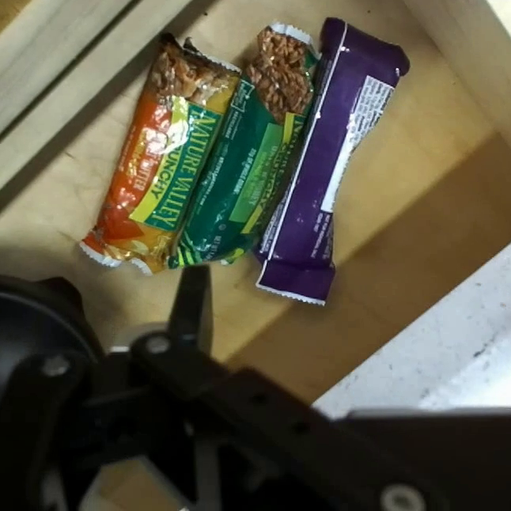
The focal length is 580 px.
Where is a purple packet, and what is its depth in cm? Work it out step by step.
Pixel: (364, 65)
Edge pixels: (293, 297), (369, 35)
Span in pixels = sqrt((369 - 293)**2 + (297 - 35)**2) = 273 px
Physical span ~ 14.3 cm
Depth = focal length * physical span / span in pixels = 580 * 14.3 / 273 = 30.4 cm
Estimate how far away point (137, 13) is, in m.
0.193
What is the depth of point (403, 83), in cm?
31.1
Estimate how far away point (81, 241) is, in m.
0.318
